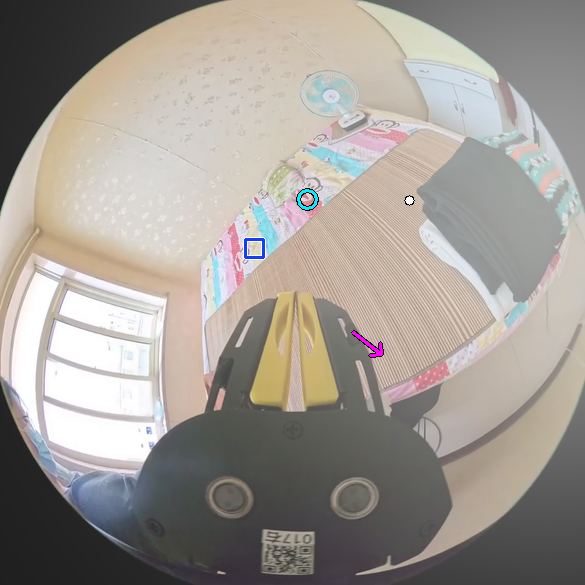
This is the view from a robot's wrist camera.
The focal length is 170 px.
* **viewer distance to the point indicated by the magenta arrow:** 19.8 inches.
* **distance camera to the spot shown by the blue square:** 46.2 inches.
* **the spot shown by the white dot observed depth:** 20.6 inches.
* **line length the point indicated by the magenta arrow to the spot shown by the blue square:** 40.8 inches.
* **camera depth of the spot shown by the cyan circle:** 36.5 inches.
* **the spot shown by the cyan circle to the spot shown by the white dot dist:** 23.3 inches.
